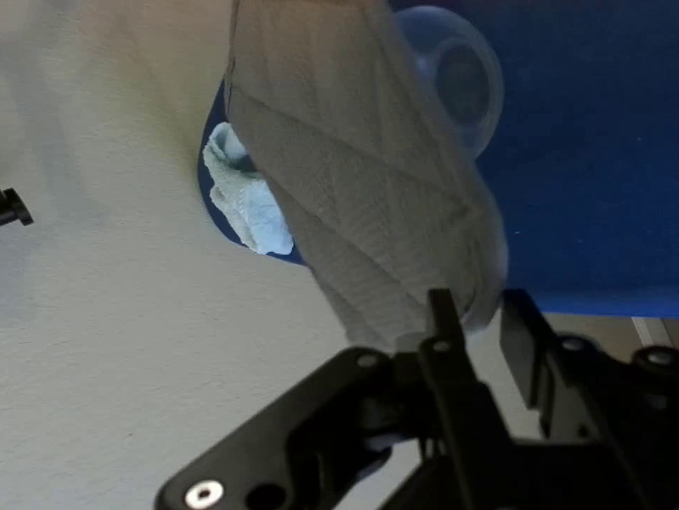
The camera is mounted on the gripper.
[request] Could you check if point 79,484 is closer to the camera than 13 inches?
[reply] No
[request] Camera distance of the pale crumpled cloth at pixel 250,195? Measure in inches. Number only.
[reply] 21.5
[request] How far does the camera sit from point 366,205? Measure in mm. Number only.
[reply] 215
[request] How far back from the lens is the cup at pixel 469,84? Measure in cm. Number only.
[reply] 29.4
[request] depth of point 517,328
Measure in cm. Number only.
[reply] 14.7
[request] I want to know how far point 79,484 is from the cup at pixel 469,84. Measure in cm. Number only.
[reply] 70.5
